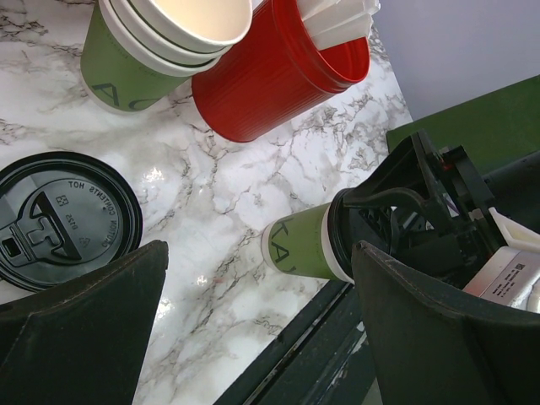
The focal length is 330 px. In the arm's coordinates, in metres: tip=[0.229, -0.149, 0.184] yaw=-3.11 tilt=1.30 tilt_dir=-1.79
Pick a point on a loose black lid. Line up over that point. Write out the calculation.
Loose black lid: at (63, 219)
Where the gripper would land: (126, 279)
Error right in the image ≈ -0.059 m
Error up in the image ≈ 0.031 m
Image right, in the arm's axes = (cos(yaw), sin(yaw)) = (cos(-3.11), sin(-3.11)) = (-1.000, -0.032)
Image up, in the arm's axes = (-sin(yaw), cos(yaw)) = (0.032, -1.000)
Move = error right · image right + error up · image up = -0.059 · (-1.000, -0.032) + 0.031 · (0.032, -1.000) = (0.060, -0.029) m
Goal = tip + move = (0.229, -0.149) + (0.060, -0.029) = (0.289, -0.178) m
Distance to move = √(0.060² + (-0.029)²) = 0.067 m
Lined up already (within 0.02 m)? 0.067 ≥ 0.02, so no
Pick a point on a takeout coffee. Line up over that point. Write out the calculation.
Takeout coffee: at (299, 246)
Where the gripper would land: (126, 279)
Error right in the image ≈ 0.135 m
Error up in the image ≈ 0.036 m
Image right, in the arm's axes = (cos(yaw), sin(yaw)) = (cos(-3.11), sin(-3.11)) = (-1.000, -0.032)
Image up, in the arm's axes = (-sin(yaw), cos(yaw)) = (0.032, -1.000)
Move = error right · image right + error up · image up = 0.135 · (-1.000, -0.032) + 0.036 · (0.032, -1.000) = (-0.134, -0.040) m
Goal = tip + move = (0.229, -0.149) + (-0.134, -0.040) = (0.095, -0.189) m
Distance to move = √((-0.134)² + (-0.040)²) = 0.140 m
Lined up already (within 0.02 m)? 0.140 ≥ 0.02, so no
